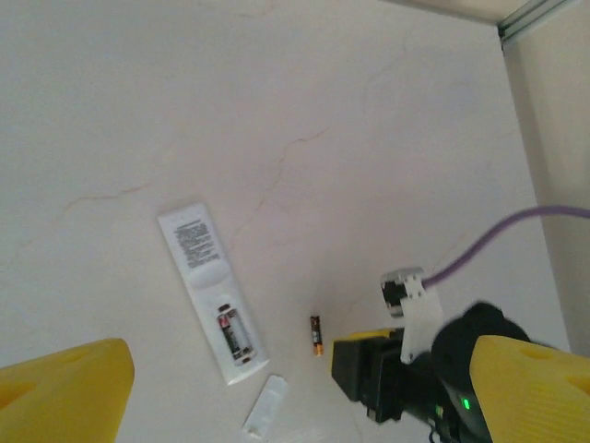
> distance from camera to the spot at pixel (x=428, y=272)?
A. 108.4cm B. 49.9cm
B. 49.9cm
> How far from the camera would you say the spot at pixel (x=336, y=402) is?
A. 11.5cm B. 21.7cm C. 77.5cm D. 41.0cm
D. 41.0cm
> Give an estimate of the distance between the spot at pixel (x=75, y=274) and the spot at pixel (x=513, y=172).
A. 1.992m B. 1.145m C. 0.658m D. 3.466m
C. 0.658m
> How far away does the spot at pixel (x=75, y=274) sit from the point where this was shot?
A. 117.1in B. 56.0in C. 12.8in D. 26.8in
C. 12.8in
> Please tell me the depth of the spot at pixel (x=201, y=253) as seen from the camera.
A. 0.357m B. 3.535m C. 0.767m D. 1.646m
A. 0.357m
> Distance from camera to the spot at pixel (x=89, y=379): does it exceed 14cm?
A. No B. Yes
A. No
